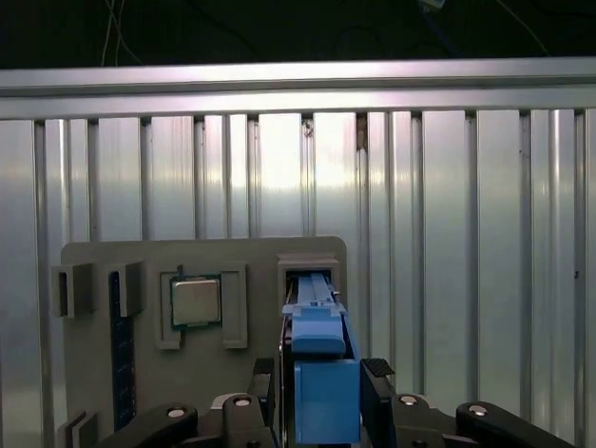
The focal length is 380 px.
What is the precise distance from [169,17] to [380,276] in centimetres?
111.6

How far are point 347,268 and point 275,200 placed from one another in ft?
0.24

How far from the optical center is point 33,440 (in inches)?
11.00

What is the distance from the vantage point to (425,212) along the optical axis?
279mm

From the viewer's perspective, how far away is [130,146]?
27.9 centimetres

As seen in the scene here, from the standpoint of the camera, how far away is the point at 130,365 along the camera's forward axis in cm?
26.6

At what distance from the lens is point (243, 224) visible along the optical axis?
10.98 inches

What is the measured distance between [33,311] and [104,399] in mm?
85

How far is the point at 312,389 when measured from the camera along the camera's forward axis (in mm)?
120

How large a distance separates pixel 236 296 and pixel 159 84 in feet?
0.54

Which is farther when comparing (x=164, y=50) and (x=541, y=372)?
(x=164, y=50)

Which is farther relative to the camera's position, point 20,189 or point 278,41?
point 278,41

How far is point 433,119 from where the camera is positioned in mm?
279

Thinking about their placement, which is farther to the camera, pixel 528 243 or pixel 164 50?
pixel 164 50

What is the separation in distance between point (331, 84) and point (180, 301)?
19.0 centimetres

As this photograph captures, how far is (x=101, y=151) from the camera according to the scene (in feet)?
0.92

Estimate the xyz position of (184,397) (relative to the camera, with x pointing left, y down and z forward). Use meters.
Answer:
(0.082, 0.126, 0.270)

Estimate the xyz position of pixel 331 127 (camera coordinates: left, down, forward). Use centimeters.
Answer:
(-2.4, -7.1, 27.9)

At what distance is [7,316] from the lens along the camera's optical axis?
279 millimetres

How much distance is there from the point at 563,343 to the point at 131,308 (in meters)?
0.31

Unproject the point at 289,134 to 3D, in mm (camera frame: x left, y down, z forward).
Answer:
(6, -66, 279)
